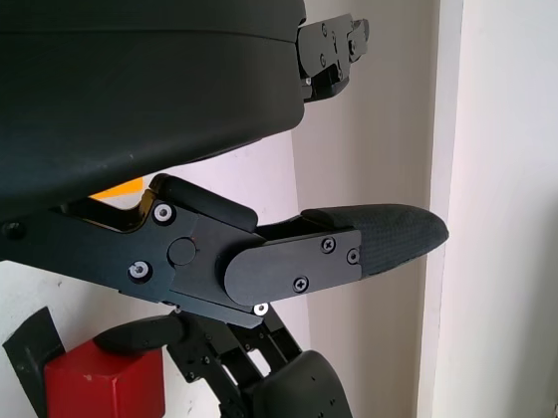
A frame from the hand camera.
The spot at pixel <41, 365> — depth? Use inches. Round it.

5 in

3.1 in — is the spot at pixel <55, 378> closer than that to the camera? Yes or no?

no

How much distance separates the camera from the spot at pixel <58, 335>? Use inches. Round it.

5 in

What distance is the spot at pixel <74, 347> from the camera at? Use inches. Round it.

5 in

